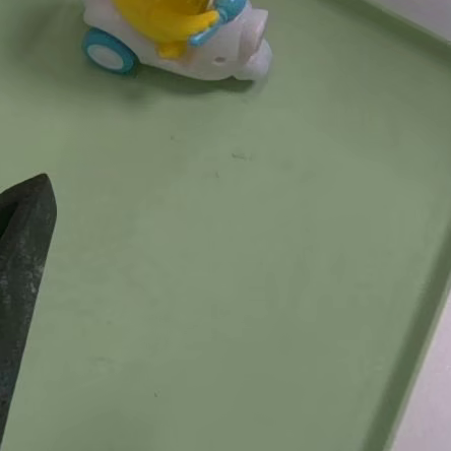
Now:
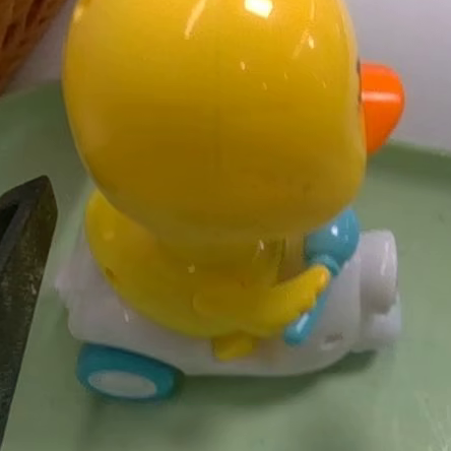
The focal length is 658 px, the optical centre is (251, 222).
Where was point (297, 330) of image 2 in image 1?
[195, 40]
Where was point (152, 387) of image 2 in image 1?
[121, 63]
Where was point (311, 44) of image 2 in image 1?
out of view
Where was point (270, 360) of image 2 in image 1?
[187, 64]
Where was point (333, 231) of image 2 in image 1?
out of view
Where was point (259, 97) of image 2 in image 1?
out of view
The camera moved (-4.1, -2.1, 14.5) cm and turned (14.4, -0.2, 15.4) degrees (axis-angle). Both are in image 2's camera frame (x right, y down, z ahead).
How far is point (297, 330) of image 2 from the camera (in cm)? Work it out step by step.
In image 1: (195, 40)
Lens distortion: small
With the camera's turn undone = (195, 40) rotated by (-14.4, 0.2, -15.4) degrees = (176, 228)
Parallax in x = 176 − 297 = -121 px
Pixels from centre = 176 − 251 = -75 px
Depth = (focal length × move right − pixels from centre × move ahead) / parallax = (658 × (-4.1) − (-75) × 14.5) / (-121) = (-2697.8 − (-1087.5)) / (-121) = -1610.3 / (-121) = 13.3 cm
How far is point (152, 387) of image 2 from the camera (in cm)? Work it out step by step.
In image 1: (121, 63)
Lens distortion: small
With the camera's turn undone = (121, 63) rotated by (-14.4, 0.2, -15.4) degrees = (111, 268)
Parallax in y = 268 − 387 = -119 px
Pixels from centre = 268 − 222 = 46 px
Depth = (focal length × move down − pixels from centre × move ahead) / parallax = (658 × (-2.1) − 46 × 14.5) / (-119) = (-1381.8 − 667) / (-119) = -2048.8 / (-119) = 17.2 cm
